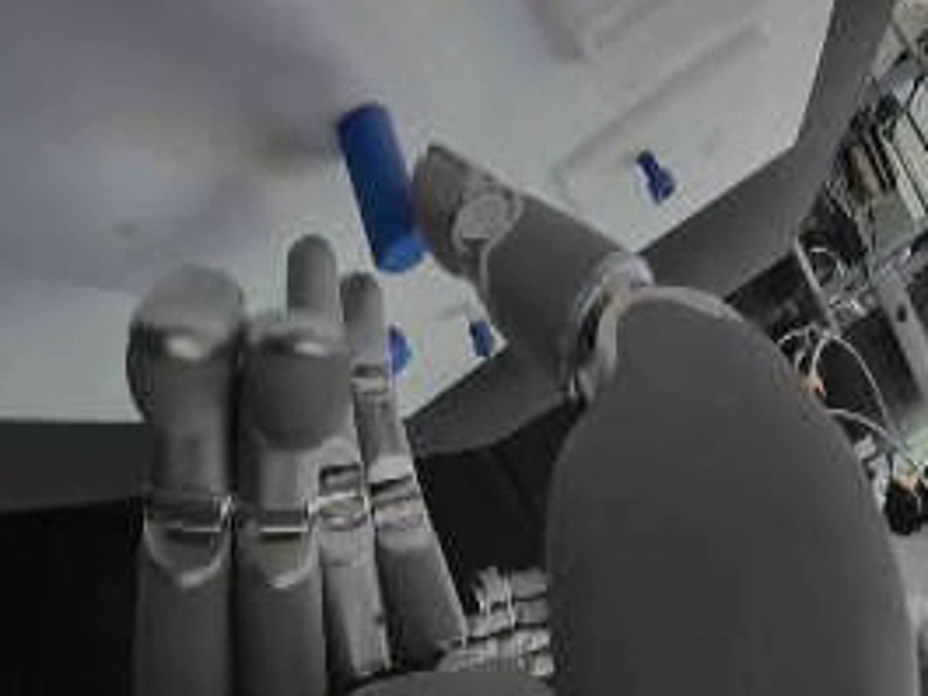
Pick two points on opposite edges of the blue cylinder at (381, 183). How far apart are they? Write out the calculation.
Real span ≈ 4.1 cm
Edge pixels: (360, 111), (406, 268)
Span in the image = sqrt((406 - 360)^2 + (268 - 111)^2) = 164 px
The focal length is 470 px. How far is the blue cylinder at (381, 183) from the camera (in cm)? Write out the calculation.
Distance = focal length * real span / span in the image = 470 * 4.1 / 164 = 11.7 cm
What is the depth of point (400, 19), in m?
0.116
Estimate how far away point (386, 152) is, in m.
0.120
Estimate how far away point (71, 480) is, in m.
0.247
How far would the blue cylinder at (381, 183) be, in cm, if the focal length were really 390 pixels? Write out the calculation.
Distance = focal length * real span / span in the image = 390 * 4.1 / 164 = 9.7 cm
